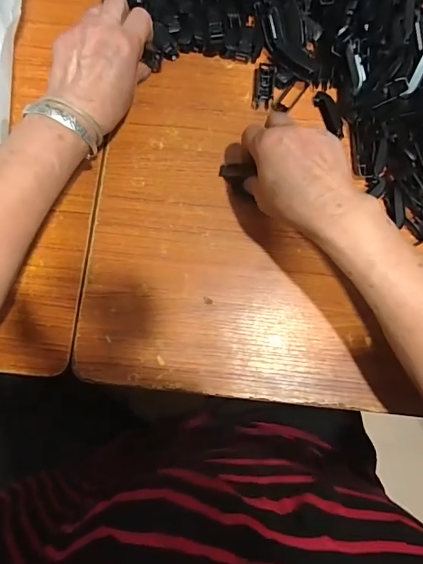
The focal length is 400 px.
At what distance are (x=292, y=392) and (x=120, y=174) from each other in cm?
27.1

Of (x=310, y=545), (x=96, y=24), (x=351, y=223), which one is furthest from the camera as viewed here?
(x=96, y=24)

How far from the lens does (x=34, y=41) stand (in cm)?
41.1

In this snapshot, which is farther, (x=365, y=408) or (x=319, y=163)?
(x=365, y=408)

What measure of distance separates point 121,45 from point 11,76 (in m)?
0.15

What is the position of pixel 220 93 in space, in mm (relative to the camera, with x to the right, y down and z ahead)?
(10, -202, 418)

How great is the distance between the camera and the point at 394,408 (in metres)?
0.39

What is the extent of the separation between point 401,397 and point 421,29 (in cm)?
36.3

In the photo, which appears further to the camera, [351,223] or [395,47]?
[395,47]

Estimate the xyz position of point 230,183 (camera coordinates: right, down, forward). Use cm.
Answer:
(1.9, -10.1, 40.3)

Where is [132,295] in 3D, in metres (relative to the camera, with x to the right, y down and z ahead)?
(-0.077, 0.012, 0.388)

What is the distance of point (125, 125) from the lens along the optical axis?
40.5cm

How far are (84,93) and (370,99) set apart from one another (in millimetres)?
284

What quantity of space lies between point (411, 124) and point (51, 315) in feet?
1.31

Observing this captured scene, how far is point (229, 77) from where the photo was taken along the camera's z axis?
42.0 cm

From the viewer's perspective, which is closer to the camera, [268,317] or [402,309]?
[402,309]

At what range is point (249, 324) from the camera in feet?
1.29

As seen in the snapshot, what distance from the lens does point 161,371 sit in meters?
0.38

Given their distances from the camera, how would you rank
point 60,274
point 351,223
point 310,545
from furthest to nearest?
point 60,274
point 351,223
point 310,545

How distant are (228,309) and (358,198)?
0.521 ft

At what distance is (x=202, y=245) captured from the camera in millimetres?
399

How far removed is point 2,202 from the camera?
0.937 feet

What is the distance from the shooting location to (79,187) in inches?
15.61
